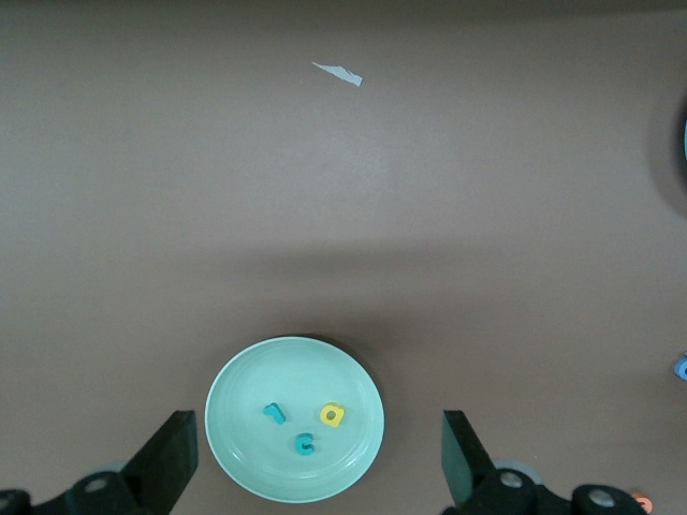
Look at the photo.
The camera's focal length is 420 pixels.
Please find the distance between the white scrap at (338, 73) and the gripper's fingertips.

371 mm

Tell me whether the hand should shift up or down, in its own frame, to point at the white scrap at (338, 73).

up

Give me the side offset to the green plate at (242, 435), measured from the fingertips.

left by 111 mm

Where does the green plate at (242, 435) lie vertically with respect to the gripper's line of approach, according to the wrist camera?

down by 165 mm

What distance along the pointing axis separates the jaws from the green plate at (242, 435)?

301 mm

